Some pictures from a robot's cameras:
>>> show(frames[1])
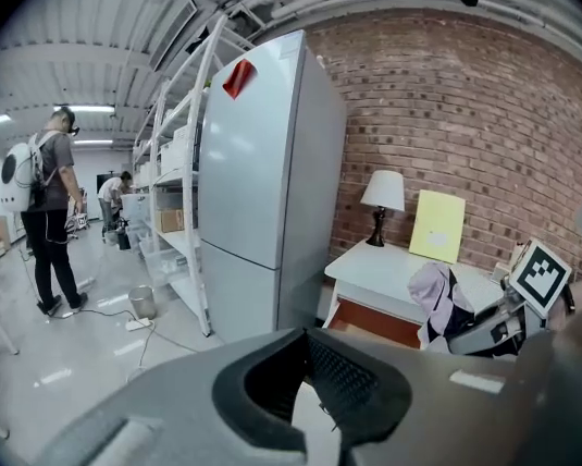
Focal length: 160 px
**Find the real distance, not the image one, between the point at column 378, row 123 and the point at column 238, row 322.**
My estimate is 127.0 cm.

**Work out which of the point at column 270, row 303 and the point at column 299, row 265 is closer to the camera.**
Should be the point at column 270, row 303.

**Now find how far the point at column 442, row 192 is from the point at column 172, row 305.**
That's roughly 194.6 cm.

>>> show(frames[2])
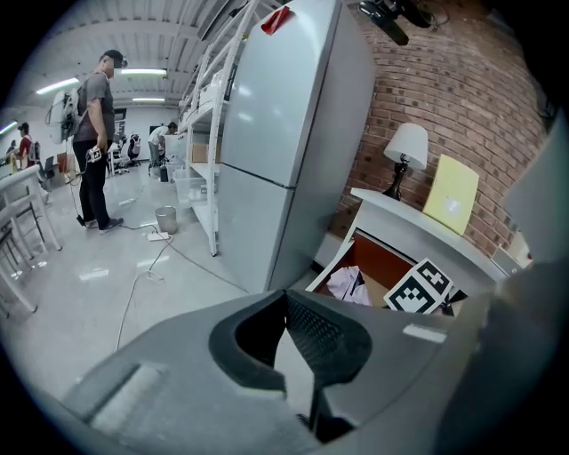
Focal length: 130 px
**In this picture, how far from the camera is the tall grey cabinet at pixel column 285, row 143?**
It's about 33.5 cm away.

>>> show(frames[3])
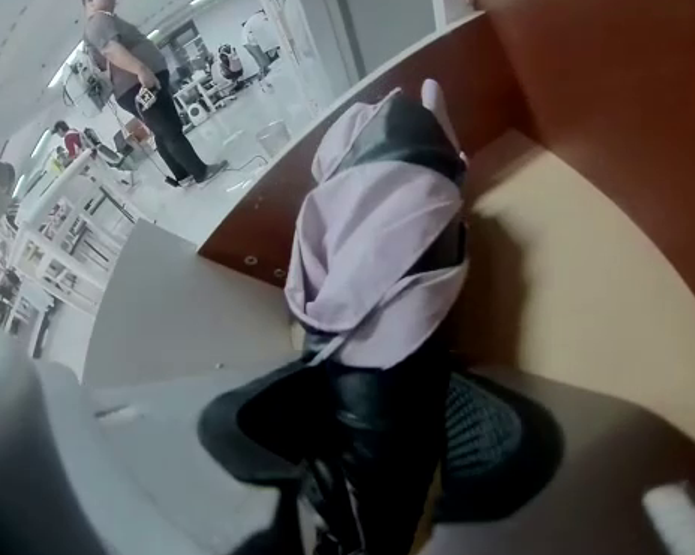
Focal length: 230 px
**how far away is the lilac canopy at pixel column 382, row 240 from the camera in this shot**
Estimated at 6.5 cm.

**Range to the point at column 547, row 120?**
Depth: 8.5 cm.

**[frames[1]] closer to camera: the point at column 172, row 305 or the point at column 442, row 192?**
The point at column 442, row 192.

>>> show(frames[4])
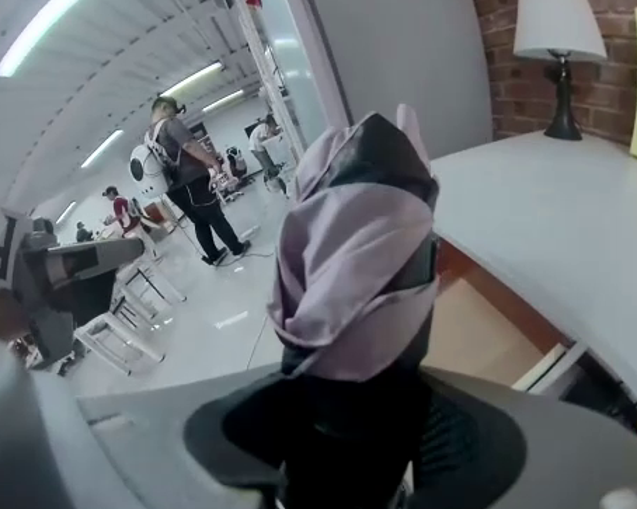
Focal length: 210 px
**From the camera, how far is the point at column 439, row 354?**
I'd estimate 31.6 cm.

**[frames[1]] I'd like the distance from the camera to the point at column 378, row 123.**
The depth is 76.8 cm.

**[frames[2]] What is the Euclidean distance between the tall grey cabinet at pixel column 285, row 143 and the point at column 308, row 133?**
My estimate is 7.2 cm.

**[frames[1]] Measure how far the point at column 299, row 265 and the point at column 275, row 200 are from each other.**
Best guess: 31.1 cm.

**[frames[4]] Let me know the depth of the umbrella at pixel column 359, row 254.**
I'd say 7.3 cm.

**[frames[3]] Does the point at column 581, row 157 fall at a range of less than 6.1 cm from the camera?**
nope

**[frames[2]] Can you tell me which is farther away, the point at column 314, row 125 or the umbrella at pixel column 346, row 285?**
The point at column 314, row 125 is further.

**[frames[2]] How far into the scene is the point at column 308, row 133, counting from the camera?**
The point at column 308, row 133 sits about 32.8 cm away.

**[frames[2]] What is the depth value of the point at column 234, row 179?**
55.0 cm or so.

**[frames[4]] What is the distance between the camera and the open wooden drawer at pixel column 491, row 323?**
28.4 cm from the camera.

